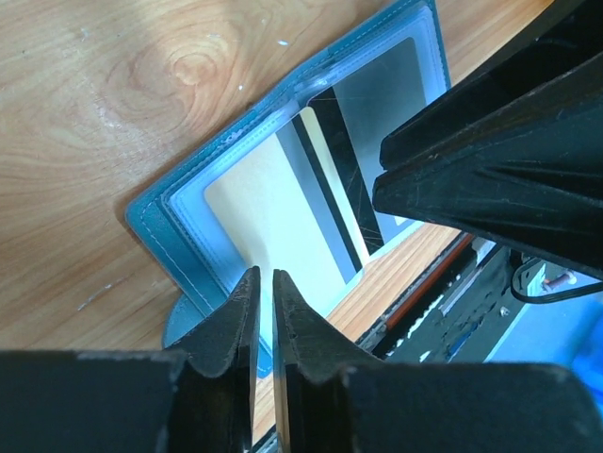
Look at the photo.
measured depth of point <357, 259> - 19 cm.
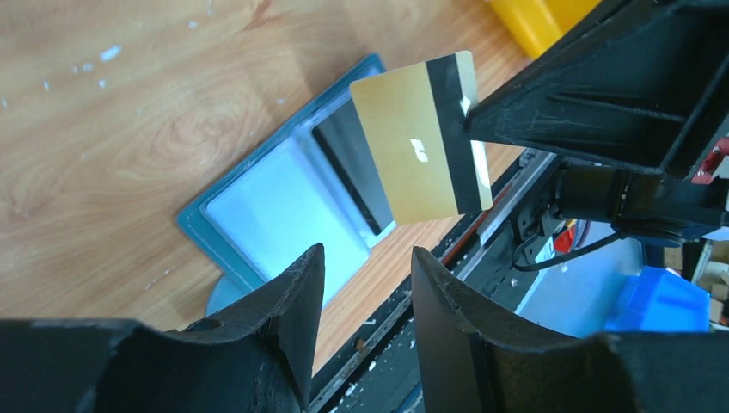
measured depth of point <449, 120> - 17 cm.
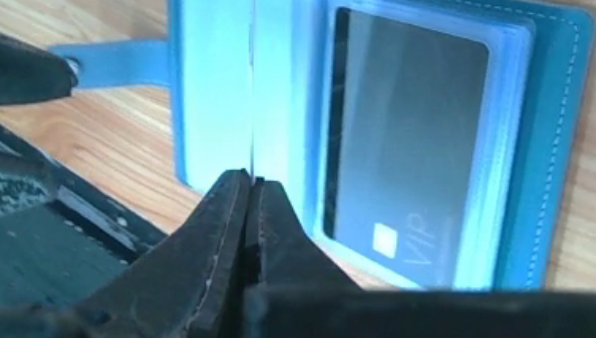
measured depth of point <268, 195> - 13 cm.
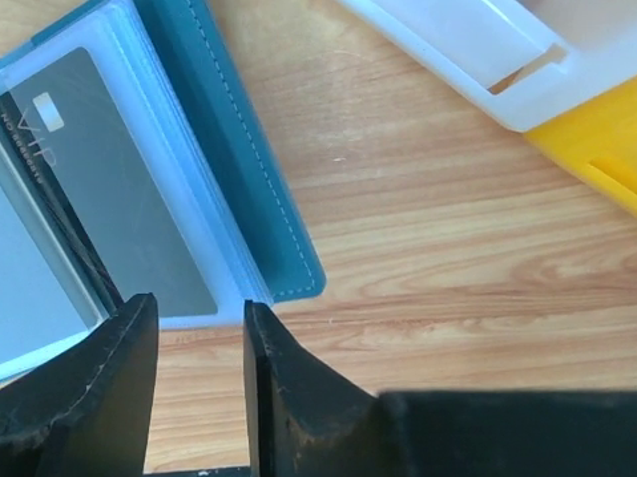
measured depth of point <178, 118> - 15 cm.
